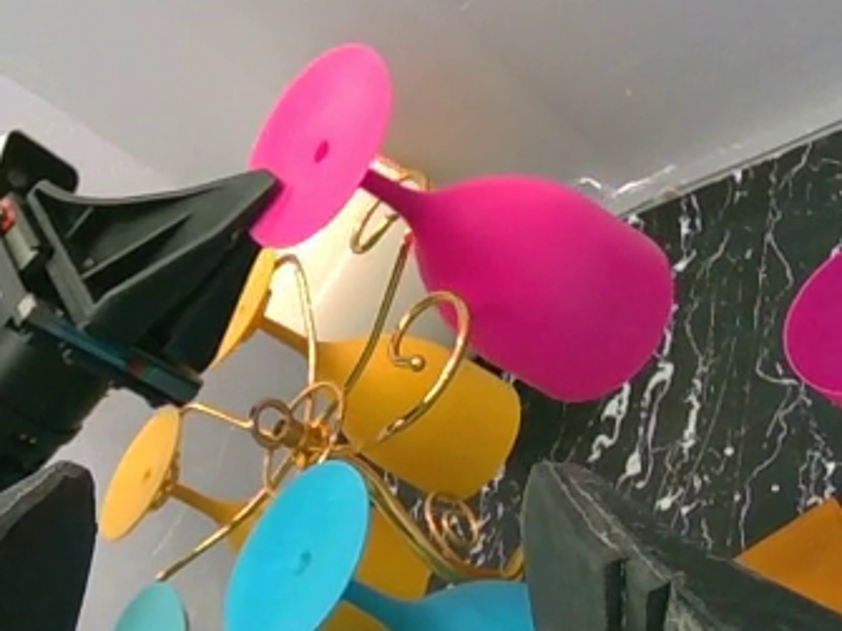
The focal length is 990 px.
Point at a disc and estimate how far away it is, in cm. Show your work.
Location: (322, 134)
Edge pixels: (260, 243), (372, 50)
Size in pixels = √((372 - 260)² + (243 - 50)²) = 223 px
True size ≈ 7.5 cm
Distance = focal length × true size / size in pixels = 990 × 7.5 / 223 = 33.3 cm
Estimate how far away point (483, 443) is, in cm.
54.2
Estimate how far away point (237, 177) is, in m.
0.357
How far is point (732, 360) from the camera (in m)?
0.694
